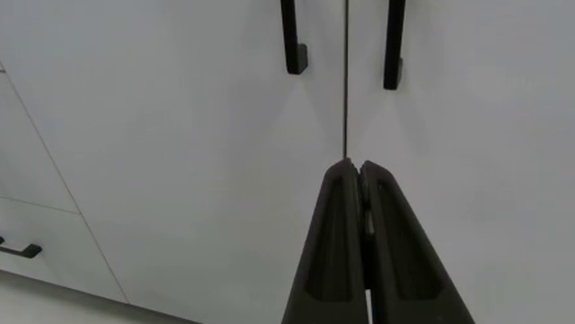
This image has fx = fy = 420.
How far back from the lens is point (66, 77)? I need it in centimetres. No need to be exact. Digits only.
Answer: 47
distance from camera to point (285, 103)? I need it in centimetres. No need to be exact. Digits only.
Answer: 39
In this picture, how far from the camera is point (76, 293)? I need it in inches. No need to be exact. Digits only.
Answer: 35
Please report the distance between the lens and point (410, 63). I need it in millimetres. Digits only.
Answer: 329
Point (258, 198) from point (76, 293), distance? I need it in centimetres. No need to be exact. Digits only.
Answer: 62
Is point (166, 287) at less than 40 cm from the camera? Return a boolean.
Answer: False
